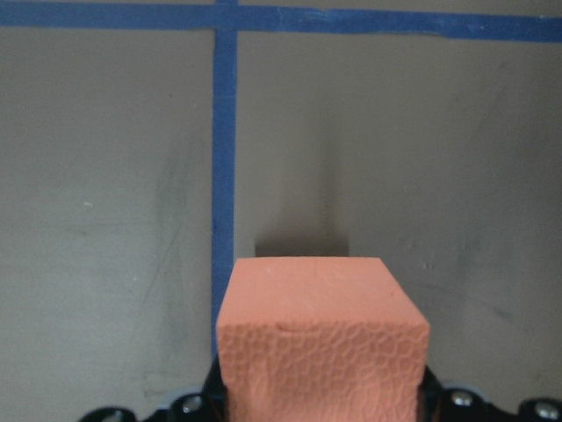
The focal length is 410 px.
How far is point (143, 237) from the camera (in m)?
0.184
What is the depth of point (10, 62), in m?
0.172
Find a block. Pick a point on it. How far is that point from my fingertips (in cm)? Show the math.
Where the fingertips would meet: pixel (312, 359), depth ~ 16.0 cm
Block: pixel (322, 338), depth ~ 11.4 cm
Forward = object depth - fingertip depth = 11.4 - 16.0 = -4.6 cm
Right of the fingertips ~ -0.1 cm
Down from the fingertips ~ -2.3 cm
Straight-line distance = sqrt(forward**2 + right**2 + down**2) = sqrt((-4.6)**2 + (-0.1)**2 + (-2.3)**2) = 5.1 cm
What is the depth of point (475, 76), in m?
0.171
